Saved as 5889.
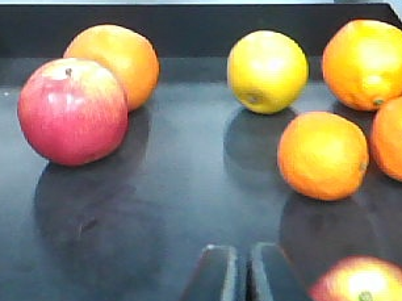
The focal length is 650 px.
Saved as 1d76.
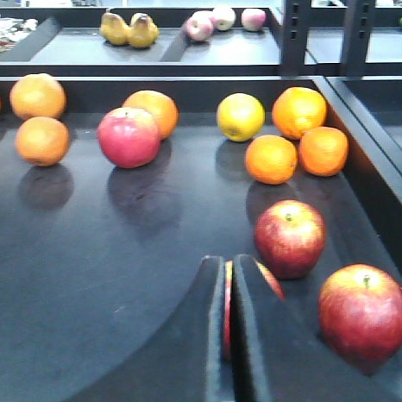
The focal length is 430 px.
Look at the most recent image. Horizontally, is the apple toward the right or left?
Right

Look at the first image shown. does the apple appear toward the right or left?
Left

